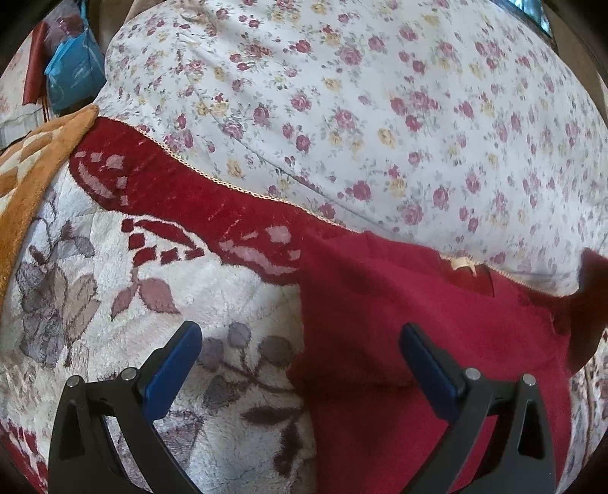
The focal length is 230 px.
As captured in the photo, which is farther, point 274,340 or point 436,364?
point 274,340

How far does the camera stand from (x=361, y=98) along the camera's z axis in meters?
0.252

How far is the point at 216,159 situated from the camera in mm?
298

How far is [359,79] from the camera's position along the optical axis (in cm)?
24.7

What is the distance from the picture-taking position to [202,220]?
0.867 feet

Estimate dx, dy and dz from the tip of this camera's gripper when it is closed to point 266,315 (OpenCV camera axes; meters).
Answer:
(-0.027, 0.013, 0.047)

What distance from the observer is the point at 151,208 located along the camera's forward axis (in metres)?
0.245

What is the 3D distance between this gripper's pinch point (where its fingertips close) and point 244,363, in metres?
0.058

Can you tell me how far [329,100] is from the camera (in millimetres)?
259

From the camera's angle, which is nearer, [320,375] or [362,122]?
[320,375]

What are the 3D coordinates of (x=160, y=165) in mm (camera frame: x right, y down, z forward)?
(-197, -125, 266)

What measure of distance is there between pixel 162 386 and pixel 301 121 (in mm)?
303

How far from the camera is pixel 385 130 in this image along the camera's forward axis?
0.838 feet

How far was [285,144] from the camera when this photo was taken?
278mm

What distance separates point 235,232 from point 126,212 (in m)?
0.148

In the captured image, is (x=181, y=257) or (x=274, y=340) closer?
(x=274, y=340)

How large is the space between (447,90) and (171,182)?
407 millimetres

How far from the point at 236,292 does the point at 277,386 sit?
81 millimetres

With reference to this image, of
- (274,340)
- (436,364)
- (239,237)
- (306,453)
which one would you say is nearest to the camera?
(436,364)

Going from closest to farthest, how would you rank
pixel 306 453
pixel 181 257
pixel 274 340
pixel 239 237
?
pixel 306 453 < pixel 274 340 < pixel 181 257 < pixel 239 237

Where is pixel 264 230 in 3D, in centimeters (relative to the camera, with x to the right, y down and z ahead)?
(-3.9, -2.6, 24.6)

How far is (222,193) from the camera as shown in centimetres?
29.6

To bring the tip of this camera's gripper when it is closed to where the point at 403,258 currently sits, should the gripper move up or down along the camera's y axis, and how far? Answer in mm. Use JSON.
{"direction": "up", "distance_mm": 29}

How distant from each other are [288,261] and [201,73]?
32.6cm

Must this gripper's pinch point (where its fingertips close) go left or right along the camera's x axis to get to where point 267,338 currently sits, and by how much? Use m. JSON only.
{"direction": "left", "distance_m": 0.025}

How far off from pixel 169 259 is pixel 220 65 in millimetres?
302

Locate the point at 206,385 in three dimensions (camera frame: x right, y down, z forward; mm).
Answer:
(-63, 87, 128)
